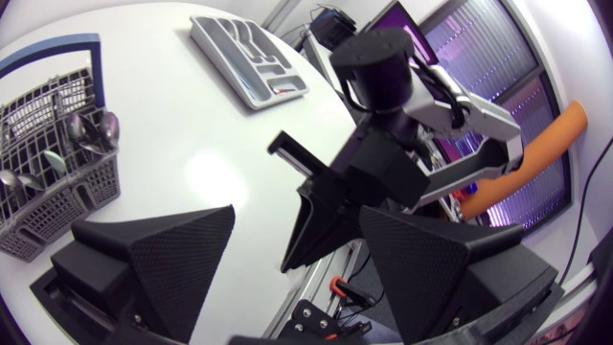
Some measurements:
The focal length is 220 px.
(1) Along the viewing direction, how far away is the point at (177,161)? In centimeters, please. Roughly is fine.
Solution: About 32 centimeters.
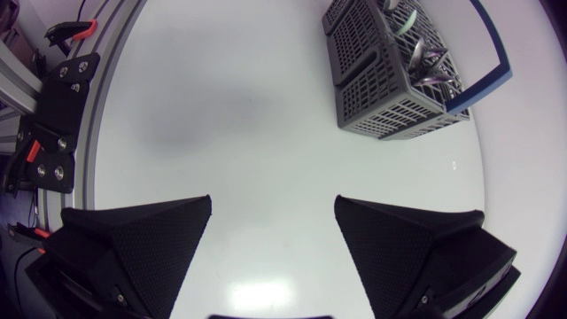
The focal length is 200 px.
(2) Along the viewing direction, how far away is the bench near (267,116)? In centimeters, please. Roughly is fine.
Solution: About 22 centimeters.
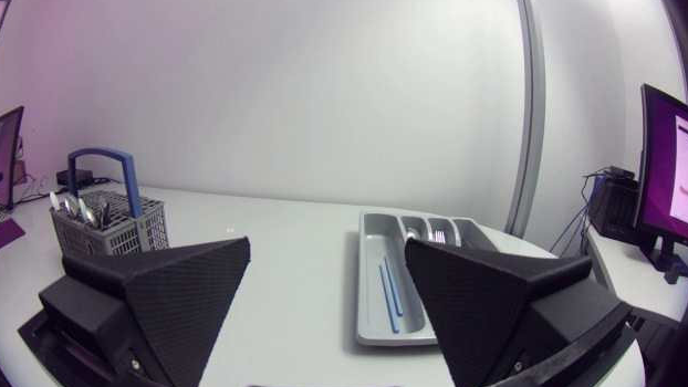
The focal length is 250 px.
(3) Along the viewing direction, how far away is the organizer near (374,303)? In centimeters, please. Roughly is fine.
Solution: About 35 centimeters.
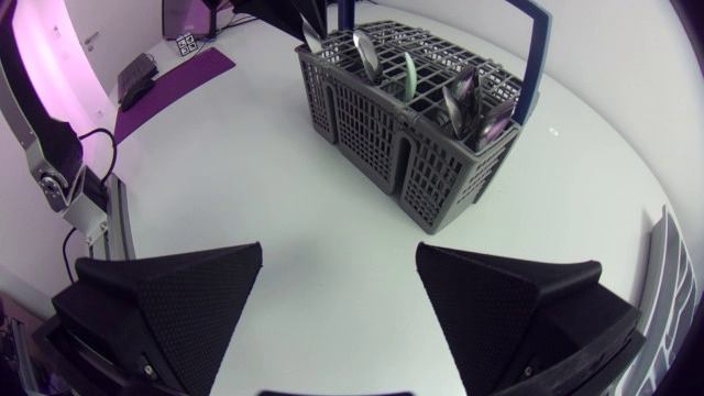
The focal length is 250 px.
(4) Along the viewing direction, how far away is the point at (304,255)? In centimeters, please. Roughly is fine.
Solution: About 23 centimeters.
